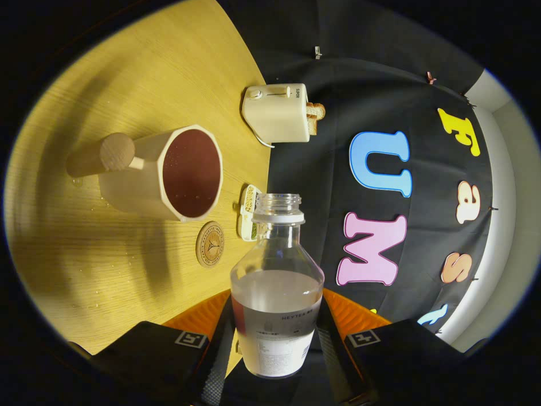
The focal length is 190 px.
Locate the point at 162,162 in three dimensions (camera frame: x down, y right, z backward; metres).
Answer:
(-0.025, -0.057, -0.086)

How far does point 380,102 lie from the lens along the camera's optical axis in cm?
71.3

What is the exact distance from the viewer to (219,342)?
0.065m

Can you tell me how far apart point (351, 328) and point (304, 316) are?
3.1 cm

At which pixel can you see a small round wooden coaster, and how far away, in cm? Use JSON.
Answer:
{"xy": [210, 244], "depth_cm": 29.2}

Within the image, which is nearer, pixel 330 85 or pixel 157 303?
pixel 157 303

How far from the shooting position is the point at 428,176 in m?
0.650

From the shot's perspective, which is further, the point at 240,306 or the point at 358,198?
the point at 358,198

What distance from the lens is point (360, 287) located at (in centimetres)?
68.0

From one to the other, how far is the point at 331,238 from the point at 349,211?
14.7 centimetres

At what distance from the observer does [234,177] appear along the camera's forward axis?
41.3 cm

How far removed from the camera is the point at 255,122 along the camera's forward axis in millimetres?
434

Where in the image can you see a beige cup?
[165, 175]

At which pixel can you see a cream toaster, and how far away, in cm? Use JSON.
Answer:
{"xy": [277, 112], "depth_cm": 39.1}

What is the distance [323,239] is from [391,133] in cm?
65.4

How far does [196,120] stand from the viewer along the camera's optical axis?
0.254 metres

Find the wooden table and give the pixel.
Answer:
(137,72)

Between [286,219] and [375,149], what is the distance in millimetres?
810

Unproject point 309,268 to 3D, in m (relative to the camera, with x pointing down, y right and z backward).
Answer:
(0.045, 0.023, -0.104)

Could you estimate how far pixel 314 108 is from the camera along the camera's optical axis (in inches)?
18.16

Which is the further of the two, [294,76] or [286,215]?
[294,76]
